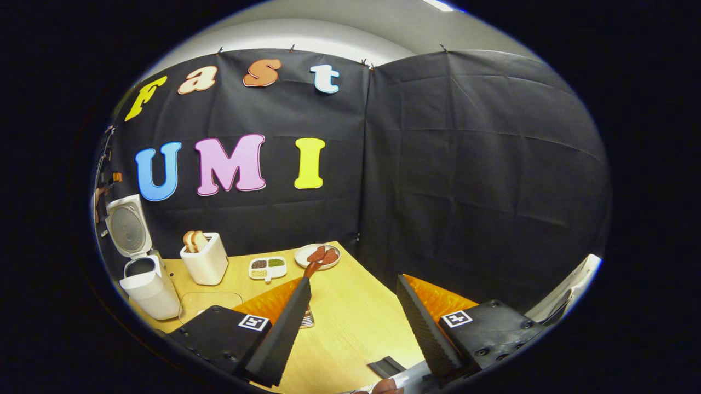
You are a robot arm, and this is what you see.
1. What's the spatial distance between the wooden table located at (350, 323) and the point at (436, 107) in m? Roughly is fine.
1.04
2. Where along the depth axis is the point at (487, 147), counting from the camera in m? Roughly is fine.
0.53
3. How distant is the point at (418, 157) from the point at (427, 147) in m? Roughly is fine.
0.08
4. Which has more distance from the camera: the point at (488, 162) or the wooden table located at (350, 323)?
point at (488, 162)
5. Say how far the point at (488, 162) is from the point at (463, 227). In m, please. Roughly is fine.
0.34
